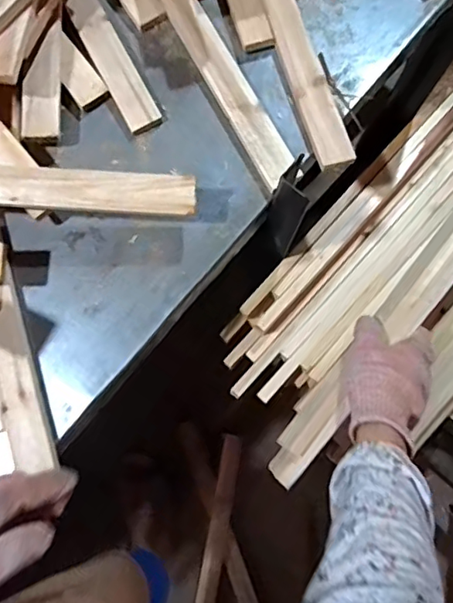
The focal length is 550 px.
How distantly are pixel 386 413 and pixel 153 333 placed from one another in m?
0.250

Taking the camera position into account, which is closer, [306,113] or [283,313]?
[306,113]

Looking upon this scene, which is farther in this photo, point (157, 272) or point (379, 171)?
point (379, 171)

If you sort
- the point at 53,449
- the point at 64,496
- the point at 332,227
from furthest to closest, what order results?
the point at 332,227 > the point at 53,449 > the point at 64,496

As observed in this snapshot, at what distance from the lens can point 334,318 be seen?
2.483 feet

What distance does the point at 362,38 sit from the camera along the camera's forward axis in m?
0.646

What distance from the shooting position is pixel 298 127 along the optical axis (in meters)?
0.632

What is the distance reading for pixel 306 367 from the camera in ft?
2.455

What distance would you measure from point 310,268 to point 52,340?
13.05 inches

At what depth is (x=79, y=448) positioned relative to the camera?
1198 millimetres

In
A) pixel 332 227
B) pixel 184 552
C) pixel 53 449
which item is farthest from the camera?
pixel 184 552

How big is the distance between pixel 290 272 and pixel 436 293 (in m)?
0.189

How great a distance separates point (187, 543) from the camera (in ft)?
3.919

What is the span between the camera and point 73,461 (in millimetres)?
1187

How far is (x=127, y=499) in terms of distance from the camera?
1.206 meters

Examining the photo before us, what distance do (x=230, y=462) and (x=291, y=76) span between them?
847 mm

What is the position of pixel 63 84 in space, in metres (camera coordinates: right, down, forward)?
(-0.189, -0.253, 0.624)

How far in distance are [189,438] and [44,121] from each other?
804 mm

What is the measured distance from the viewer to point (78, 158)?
24.99 inches

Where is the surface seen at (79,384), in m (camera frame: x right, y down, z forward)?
(-0.153, 0.086, 0.589)

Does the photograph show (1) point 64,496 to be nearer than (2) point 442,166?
Yes

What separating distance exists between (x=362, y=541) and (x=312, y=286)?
37.3cm

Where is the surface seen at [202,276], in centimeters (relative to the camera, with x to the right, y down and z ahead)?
(-2.6, -2.8, 61.0)
